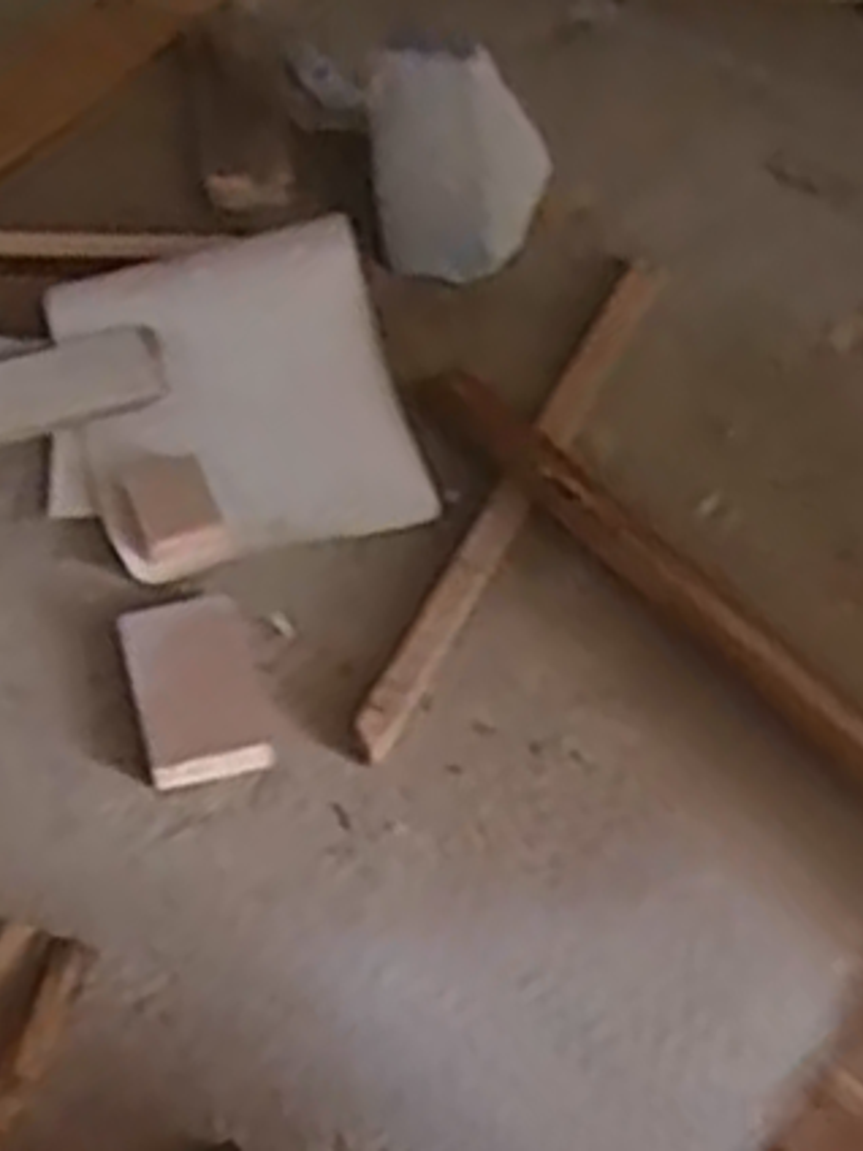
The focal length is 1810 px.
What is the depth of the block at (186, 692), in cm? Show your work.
Endpoints: (178, 600), (221, 780)
Physical size ≈ 9.1 cm
Size in pixels = √((221 - 178)² + (780 - 600)²) = 185 px
Depth = focal length × physical size / size in pixels = 1810 × 9.1 / 185 = 89.0 cm
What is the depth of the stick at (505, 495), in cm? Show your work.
Endpoints: (651, 264), (363, 751)
Physical size ≈ 29.5 cm
Size in pixels = √((651 - 363)² + (751 - 264)²) = 566 px
Depth = focal length × physical size / size in pixels = 1810 × 29.5 / 566 = 94.3 cm
